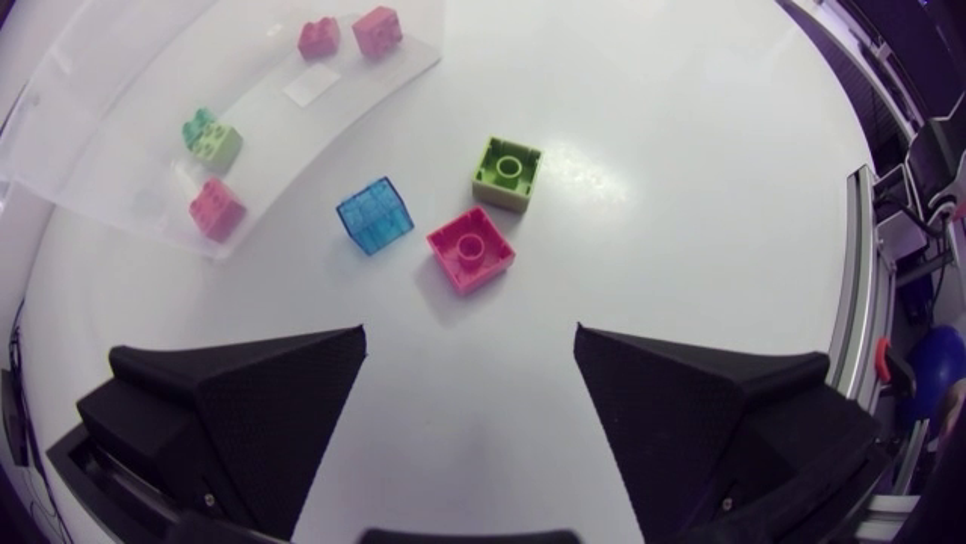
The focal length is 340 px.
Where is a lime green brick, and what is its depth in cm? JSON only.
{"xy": [504, 176], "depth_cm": 17.7}
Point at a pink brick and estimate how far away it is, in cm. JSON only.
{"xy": [216, 221], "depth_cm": 17.3}
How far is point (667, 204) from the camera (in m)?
0.194
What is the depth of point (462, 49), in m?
0.240
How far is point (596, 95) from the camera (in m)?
0.222
